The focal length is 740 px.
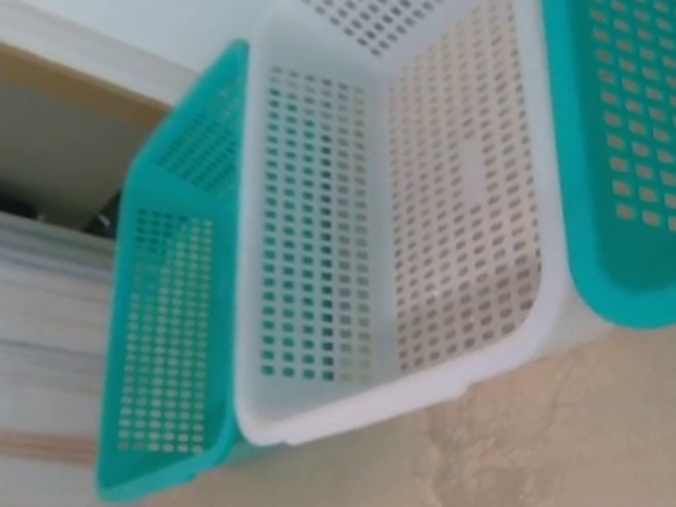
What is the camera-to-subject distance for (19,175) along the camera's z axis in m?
3.686

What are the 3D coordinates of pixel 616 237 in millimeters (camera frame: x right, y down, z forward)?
(106, -6, 279)

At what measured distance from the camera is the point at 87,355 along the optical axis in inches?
36.59

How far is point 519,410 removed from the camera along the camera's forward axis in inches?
16.41

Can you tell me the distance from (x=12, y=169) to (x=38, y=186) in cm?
17.6

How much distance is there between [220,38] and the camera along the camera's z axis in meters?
0.736

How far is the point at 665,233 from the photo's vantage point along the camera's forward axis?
0.292m

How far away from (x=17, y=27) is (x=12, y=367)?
38.7cm

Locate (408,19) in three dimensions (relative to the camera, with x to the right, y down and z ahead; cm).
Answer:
(5.4, -17.6, 56.9)

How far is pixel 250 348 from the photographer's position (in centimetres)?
48.4

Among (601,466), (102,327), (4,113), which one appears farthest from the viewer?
(4,113)

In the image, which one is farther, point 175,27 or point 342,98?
point 175,27

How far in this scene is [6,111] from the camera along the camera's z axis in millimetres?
3271

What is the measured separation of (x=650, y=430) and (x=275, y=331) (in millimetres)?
246

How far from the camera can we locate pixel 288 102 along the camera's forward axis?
22.69 inches

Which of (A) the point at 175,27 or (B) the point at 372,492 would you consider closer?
(B) the point at 372,492

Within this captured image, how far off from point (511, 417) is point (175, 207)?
48.4 centimetres

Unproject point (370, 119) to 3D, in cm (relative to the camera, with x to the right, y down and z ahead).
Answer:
(2.7, -10.6, 59.7)

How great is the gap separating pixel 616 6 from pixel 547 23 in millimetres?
38

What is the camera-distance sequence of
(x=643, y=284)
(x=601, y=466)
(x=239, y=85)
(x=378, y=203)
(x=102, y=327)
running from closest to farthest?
1. (x=643, y=284)
2. (x=601, y=466)
3. (x=378, y=203)
4. (x=239, y=85)
5. (x=102, y=327)

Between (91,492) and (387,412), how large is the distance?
644 mm

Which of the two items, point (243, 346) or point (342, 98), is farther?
point (342, 98)

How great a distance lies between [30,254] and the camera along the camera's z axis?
36.30 inches
